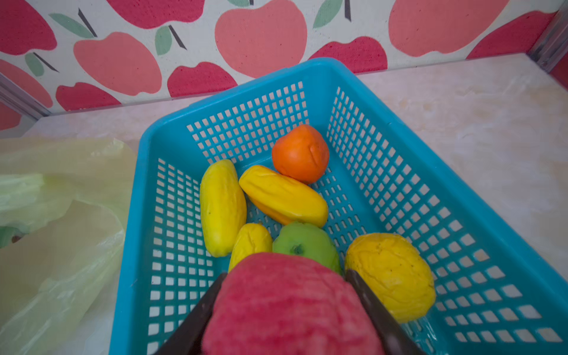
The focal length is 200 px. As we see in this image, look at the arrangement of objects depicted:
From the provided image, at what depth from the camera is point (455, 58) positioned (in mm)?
402

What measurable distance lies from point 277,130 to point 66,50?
0.534m

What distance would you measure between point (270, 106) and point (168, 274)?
0.706ft

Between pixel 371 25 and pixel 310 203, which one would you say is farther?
pixel 371 25

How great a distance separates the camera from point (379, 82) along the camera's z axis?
0.393 meters

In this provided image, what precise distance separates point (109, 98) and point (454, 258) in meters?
0.760

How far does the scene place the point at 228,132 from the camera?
28.4 cm

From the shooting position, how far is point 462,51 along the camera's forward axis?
0.390 meters

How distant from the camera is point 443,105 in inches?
13.28

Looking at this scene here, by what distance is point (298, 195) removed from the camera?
0.221m

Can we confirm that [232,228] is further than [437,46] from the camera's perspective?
No

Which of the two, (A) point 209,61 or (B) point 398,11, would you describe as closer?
(B) point 398,11

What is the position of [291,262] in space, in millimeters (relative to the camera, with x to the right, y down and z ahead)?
(3, 33, 78)

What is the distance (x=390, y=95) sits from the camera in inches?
14.54

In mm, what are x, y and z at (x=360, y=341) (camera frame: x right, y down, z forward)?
(23, 48, 60)

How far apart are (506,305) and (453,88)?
348 millimetres

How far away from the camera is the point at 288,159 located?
0.241m
